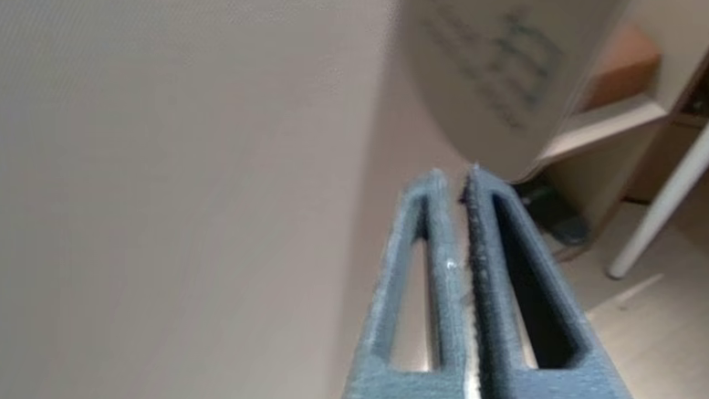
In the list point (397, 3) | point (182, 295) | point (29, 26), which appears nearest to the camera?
point (29, 26)

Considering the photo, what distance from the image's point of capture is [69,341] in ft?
1.142

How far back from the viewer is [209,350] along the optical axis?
0.424 m

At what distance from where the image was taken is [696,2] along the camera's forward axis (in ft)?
2.892

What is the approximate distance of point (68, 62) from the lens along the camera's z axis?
9.28 inches

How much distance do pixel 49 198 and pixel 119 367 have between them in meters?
0.158

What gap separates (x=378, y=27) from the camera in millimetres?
290

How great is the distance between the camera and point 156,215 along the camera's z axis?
0.313 m

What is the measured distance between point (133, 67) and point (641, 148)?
40.74 inches

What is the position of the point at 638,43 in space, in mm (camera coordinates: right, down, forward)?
(490, -269, 993)

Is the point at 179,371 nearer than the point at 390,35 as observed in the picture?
No

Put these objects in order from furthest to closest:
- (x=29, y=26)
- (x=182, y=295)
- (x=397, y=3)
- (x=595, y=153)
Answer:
1. (x=595, y=153)
2. (x=182, y=295)
3. (x=397, y=3)
4. (x=29, y=26)

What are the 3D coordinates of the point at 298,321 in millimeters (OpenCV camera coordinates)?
(-42, 94, 457)

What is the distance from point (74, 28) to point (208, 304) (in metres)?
0.204

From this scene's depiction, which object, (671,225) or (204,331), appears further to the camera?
(671,225)

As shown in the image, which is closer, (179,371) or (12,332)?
(12,332)

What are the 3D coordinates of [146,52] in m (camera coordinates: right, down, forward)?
(-0.083, -0.059, 0.247)

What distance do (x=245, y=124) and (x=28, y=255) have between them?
0.389 feet

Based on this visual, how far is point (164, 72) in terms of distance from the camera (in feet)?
0.840

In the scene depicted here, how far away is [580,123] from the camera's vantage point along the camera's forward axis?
0.990m

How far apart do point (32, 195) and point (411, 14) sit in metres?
0.189

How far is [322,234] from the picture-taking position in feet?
1.281

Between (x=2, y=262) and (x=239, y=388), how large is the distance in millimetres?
243
